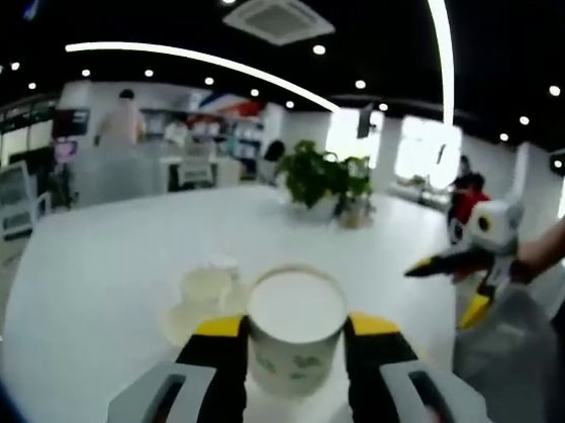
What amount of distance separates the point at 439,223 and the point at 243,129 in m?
5.395

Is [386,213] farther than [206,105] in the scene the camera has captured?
No

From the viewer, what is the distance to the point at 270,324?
8.8cm

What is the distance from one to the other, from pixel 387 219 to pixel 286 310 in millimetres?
1074

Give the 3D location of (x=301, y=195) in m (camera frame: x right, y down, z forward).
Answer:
(0.074, -0.062, 0.826)

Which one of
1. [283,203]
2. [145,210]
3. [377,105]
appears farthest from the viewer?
[377,105]

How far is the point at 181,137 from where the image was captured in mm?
3798

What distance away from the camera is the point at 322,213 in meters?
0.854

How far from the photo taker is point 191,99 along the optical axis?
14.571ft

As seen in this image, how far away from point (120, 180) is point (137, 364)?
882 mm

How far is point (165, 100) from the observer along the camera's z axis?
4.025 metres

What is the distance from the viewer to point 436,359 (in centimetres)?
22.0

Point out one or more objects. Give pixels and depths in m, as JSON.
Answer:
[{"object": "white paper cup", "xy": [295, 329], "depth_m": 0.086}, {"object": "potted plant", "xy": [320, 177], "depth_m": 0.764}]

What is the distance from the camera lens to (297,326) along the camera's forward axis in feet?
0.287

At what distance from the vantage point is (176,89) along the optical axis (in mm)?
4114

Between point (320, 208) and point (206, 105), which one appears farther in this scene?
point (206, 105)

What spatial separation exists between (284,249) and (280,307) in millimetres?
479

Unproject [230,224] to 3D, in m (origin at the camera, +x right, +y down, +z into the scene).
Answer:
(-0.171, 0.043, 0.701)
